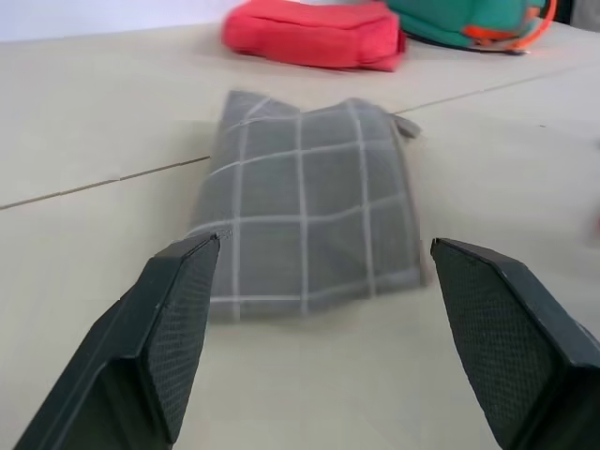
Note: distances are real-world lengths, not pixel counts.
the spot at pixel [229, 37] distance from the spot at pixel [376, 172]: 385 millimeters.
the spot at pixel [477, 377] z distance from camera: 79 millimeters.
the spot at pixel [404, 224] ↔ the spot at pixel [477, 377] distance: 111 millimeters.
